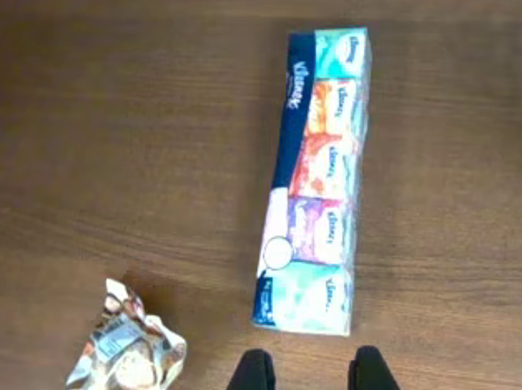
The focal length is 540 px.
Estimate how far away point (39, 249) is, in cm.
54.1
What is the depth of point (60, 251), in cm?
53.6
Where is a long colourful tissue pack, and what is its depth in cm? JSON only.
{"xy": [315, 178], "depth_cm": 45.0}
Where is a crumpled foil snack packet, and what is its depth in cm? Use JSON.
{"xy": [108, 389], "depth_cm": 44.2}
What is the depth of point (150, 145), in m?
0.556
